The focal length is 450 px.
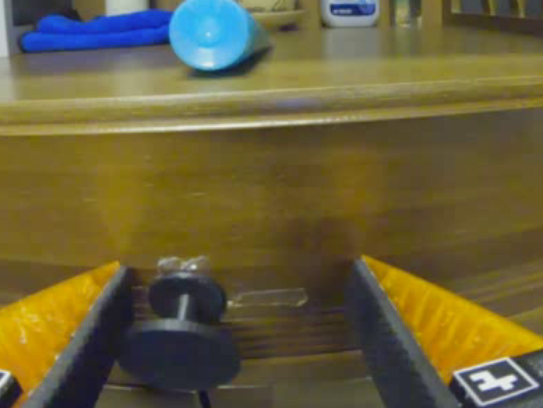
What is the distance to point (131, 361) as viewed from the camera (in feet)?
0.431

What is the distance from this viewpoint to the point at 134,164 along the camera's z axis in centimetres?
13.6

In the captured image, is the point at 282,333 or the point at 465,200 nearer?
the point at 465,200

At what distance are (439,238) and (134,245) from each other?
4.28 inches

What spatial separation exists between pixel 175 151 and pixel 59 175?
0.134 feet

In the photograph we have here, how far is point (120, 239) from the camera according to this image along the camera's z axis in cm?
15.0

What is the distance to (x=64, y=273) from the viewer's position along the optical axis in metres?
0.156

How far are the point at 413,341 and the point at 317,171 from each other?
68 millimetres

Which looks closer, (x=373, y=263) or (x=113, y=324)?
(x=113, y=324)

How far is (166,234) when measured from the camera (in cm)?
15.0

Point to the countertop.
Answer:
[232,90]

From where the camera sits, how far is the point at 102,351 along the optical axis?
0.391 feet

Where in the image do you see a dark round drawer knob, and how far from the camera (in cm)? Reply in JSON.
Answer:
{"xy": [182, 336], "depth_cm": 12.8}

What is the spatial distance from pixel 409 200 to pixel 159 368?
4.08 inches

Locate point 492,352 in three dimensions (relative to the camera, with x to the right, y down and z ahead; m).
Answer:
(0.055, 0.047, 0.099)

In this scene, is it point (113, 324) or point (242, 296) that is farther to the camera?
point (242, 296)

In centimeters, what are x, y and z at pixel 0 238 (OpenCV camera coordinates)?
(-10.0, 2.1, 14.8)

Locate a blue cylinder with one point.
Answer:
(214,32)

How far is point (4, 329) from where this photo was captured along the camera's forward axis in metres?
0.103

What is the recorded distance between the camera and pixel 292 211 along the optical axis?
14.9 centimetres

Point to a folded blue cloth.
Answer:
(95,31)
